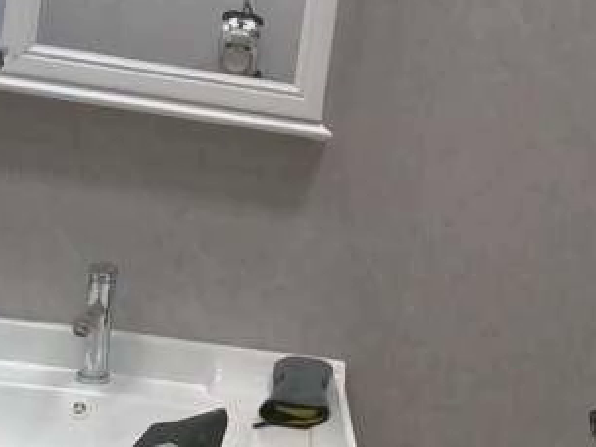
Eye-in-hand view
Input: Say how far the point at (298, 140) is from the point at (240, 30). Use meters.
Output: Around 0.188m
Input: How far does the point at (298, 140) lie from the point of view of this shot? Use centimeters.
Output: Around 121.2cm
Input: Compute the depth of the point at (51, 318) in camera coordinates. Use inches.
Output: Around 49.9in
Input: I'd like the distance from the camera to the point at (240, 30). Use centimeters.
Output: Around 115.3cm
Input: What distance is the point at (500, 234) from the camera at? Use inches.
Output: Around 47.7in
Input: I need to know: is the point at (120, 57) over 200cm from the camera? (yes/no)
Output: No
